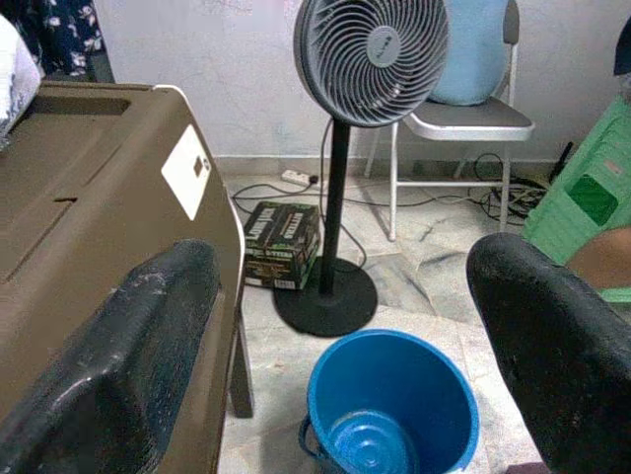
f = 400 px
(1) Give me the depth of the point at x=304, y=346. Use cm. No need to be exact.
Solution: 95cm
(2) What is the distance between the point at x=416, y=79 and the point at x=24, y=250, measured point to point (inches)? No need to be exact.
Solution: 25in
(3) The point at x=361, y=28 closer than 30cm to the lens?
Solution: Nope
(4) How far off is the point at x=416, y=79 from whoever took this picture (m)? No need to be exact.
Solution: 0.68m
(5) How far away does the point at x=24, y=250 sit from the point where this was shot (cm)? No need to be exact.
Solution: 19cm
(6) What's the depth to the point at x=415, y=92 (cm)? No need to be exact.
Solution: 69cm
